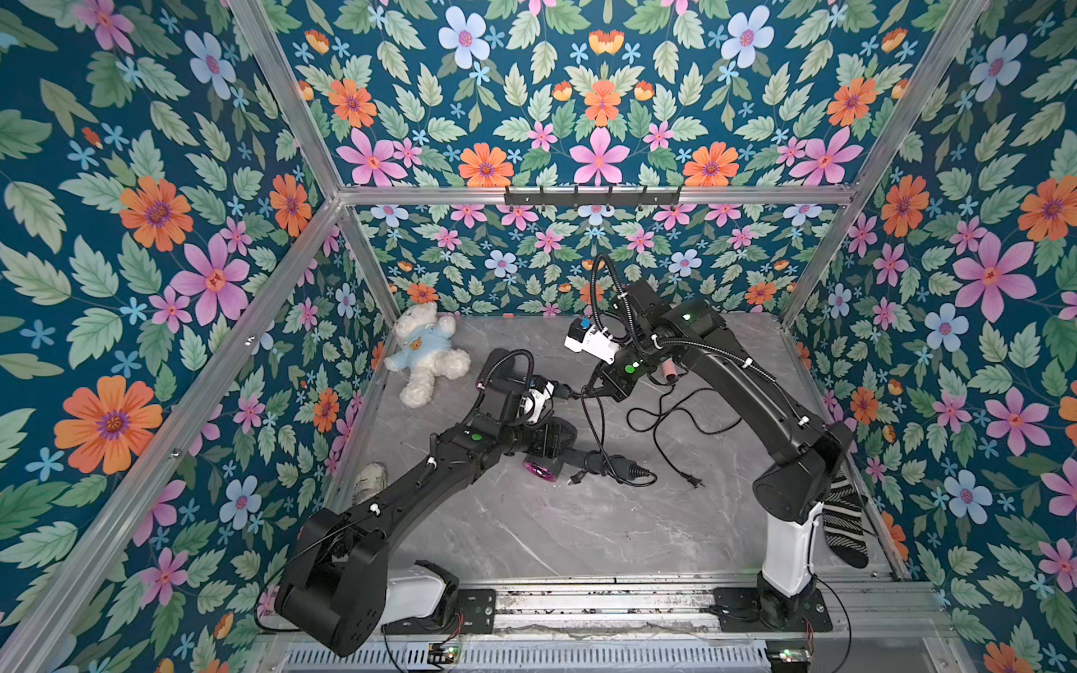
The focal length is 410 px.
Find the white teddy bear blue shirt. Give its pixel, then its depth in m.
(427, 350), 1.052 m
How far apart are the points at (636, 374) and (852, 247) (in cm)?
73.2
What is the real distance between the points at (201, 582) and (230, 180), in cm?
64.2
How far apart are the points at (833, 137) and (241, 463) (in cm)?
130.7
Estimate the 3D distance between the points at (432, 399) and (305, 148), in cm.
60.1
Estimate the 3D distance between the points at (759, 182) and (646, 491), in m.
0.749
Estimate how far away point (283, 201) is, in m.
0.805
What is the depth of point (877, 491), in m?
0.924
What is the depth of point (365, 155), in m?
0.890
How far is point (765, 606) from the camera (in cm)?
66.8
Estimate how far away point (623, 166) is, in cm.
91.4
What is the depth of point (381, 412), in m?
1.034
